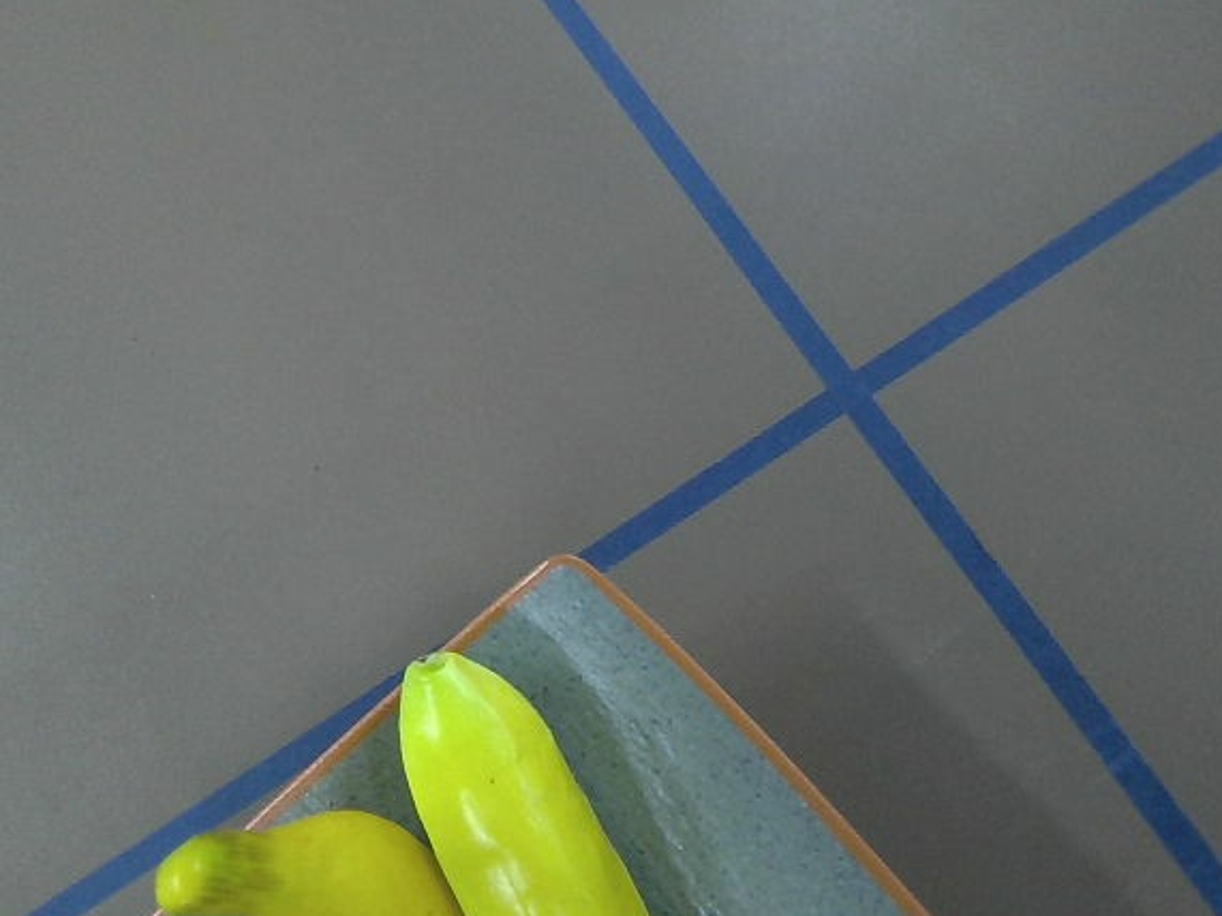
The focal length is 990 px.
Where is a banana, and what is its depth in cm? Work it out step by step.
Pixel: (339, 887)
Edges: (163, 908), (459, 908)
Size in pixels = 459 - 163 = 296 px
Real size ≈ 6.1 cm
Depth = focal length × real size / size in pixels = 990 × 6.1 / 296 = 20.4 cm
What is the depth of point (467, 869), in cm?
22.7
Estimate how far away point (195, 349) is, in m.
0.367
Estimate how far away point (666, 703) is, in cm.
25.7
